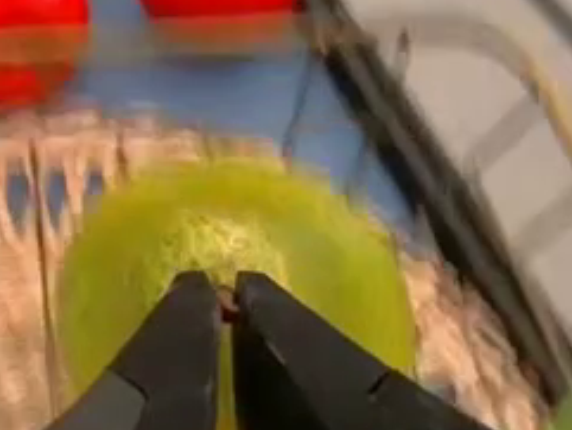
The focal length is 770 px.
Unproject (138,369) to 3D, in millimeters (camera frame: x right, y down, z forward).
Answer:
(-14, 15, 73)

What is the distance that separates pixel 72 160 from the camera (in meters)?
0.316

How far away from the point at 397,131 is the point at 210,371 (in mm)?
290

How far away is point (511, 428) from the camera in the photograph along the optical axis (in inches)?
11.51

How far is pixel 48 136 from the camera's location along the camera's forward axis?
31.9 cm

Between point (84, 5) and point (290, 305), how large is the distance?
24.1cm

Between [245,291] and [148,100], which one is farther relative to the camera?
[148,100]

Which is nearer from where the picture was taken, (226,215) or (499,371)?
(226,215)

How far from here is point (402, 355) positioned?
0.468ft

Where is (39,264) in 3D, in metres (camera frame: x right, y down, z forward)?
(-0.095, 0.019, 0.286)

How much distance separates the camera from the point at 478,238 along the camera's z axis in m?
0.329

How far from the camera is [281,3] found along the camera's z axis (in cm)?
33.8

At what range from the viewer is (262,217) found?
5.09 inches

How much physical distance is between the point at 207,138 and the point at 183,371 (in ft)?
0.896

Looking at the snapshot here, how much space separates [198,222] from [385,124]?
9.51 inches

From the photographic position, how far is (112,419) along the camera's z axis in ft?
0.208

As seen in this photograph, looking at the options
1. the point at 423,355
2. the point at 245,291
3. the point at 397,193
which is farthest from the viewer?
the point at 397,193

